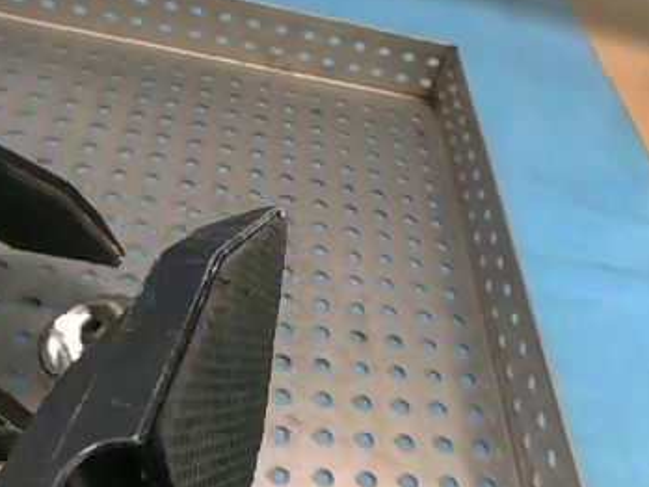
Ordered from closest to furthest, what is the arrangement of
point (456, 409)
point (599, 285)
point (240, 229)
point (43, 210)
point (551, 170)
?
point (240, 229) → point (43, 210) → point (456, 409) → point (599, 285) → point (551, 170)

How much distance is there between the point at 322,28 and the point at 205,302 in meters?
0.360

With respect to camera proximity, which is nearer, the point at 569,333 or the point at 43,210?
the point at 43,210

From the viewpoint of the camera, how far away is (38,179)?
245mm

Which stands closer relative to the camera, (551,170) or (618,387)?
(618,387)

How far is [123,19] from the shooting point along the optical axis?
401mm

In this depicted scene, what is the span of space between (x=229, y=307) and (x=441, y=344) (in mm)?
243

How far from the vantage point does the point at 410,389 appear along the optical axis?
0.296 meters

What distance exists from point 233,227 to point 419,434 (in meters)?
0.210

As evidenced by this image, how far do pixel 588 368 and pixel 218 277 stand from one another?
0.279 m

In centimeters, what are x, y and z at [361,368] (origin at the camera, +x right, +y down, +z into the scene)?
(1.5, 4.9, 29.8)

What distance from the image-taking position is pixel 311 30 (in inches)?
16.24

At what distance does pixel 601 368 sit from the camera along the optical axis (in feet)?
1.061

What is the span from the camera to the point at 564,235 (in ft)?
1.260

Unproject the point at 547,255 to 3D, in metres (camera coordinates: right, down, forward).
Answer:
(0.115, 0.006, 0.369)

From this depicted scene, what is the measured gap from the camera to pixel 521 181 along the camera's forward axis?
411 millimetres

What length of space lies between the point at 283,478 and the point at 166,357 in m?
0.203

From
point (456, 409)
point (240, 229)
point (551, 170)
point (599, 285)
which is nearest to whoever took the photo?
point (240, 229)

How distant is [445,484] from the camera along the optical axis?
0.895 ft

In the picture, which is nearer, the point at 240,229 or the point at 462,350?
the point at 240,229

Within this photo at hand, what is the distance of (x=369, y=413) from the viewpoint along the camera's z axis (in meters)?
0.284

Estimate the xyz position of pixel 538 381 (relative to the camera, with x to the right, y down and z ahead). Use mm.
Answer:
(84, 54, 284)

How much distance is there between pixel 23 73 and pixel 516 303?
260mm
